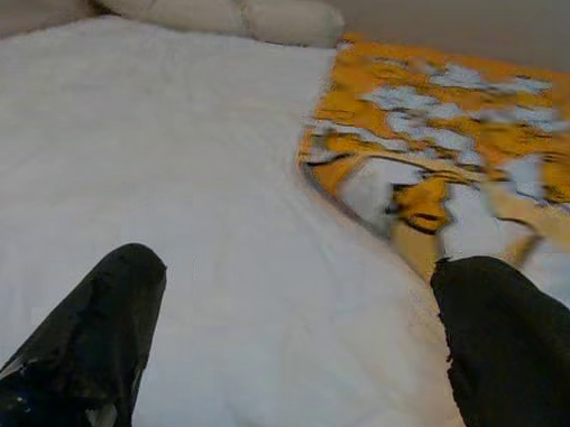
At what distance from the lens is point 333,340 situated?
1.205 feet

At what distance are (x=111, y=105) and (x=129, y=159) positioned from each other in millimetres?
188

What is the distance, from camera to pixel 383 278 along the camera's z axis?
0.437 metres

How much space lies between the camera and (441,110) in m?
0.865

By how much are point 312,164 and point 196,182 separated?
0.144 meters

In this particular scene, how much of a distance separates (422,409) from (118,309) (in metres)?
0.306

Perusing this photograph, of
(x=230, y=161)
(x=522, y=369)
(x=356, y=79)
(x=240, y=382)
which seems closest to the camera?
(x=522, y=369)

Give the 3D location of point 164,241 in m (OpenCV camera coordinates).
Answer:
(-0.119, 0.028, 0.442)

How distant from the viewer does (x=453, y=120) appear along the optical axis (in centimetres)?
82.6

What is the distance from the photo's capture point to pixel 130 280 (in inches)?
3.20

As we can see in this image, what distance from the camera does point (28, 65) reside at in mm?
822

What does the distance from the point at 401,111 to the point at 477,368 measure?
2.608ft

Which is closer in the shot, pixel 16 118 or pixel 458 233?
pixel 458 233

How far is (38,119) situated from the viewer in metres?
0.634

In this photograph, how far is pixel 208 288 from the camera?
0.397 metres

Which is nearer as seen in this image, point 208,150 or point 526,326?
point 526,326

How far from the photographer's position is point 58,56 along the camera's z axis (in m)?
0.882

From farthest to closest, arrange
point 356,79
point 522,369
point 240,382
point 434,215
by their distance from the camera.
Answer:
point 356,79 > point 434,215 > point 240,382 > point 522,369

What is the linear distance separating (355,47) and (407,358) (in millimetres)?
985

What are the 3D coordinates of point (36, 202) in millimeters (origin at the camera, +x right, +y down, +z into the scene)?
(-262, -12, 466)

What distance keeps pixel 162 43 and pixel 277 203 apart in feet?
2.338

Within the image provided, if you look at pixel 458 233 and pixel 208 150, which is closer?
pixel 458 233

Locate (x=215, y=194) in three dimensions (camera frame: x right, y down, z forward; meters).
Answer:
(-0.081, -0.021, 0.529)
